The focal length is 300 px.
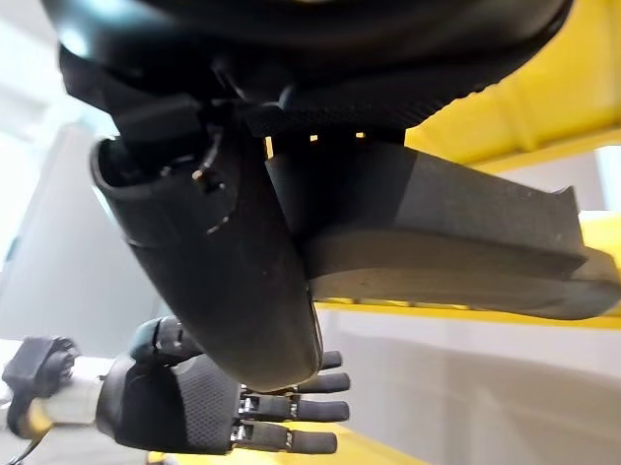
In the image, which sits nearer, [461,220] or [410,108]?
[410,108]

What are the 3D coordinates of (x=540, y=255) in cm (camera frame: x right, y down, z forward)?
(8.3, 0.8, 10.7)

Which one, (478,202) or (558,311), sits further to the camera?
(558,311)

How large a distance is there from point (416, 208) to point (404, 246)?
0.041ft

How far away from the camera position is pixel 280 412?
0.242m

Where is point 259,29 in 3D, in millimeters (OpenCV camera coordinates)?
(-7, -28, 42)

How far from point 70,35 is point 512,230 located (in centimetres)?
11.0

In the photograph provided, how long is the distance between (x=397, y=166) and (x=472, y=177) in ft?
0.070

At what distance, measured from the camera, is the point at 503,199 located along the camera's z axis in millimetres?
88

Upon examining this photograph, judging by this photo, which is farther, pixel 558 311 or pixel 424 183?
pixel 558 311

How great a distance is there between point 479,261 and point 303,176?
6.6cm

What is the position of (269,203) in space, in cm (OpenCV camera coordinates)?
(-1.0, -0.7, 6.9)

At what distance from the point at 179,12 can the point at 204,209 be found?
3.1cm

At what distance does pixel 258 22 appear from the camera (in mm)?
41

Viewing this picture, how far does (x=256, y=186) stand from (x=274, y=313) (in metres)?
0.035

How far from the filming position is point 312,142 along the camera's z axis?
0.100 m

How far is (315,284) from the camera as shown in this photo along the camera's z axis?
0.099 metres

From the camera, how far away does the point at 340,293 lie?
0.105 meters

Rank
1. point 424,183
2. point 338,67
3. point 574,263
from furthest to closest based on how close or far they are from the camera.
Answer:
point 574,263 → point 424,183 → point 338,67

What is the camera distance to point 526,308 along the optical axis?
0.144 metres

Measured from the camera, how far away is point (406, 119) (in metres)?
0.070

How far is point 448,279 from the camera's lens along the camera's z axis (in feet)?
0.349

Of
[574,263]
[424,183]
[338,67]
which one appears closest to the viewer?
[338,67]
